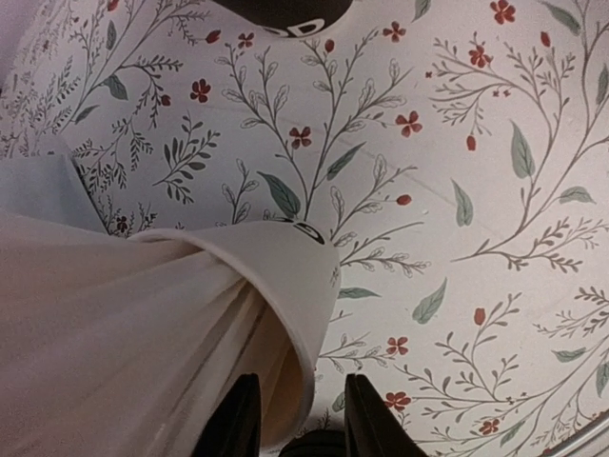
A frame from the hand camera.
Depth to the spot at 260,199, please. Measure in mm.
Approximately 199 mm.
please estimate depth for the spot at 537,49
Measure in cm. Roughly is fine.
I'd estimate 13 cm.
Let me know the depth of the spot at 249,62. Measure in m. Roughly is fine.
That's 0.19 m.
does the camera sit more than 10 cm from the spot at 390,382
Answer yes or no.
Yes
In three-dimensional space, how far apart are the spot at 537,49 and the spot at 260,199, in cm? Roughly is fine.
About 19 cm apart.
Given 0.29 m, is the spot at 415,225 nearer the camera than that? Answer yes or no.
Yes
